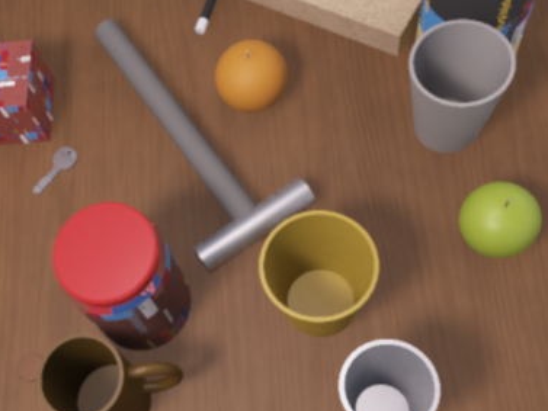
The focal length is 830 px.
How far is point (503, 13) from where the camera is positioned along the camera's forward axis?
68.6cm

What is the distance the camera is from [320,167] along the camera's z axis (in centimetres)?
75.8

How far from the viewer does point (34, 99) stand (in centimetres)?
74.9

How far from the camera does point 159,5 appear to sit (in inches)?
33.16

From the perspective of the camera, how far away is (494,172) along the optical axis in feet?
2.441

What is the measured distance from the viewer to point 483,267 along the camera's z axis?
0.711 metres

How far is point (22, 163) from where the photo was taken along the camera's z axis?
2.568 feet

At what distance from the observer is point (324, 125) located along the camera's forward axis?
2.539ft

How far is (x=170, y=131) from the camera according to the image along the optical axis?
29.96 inches
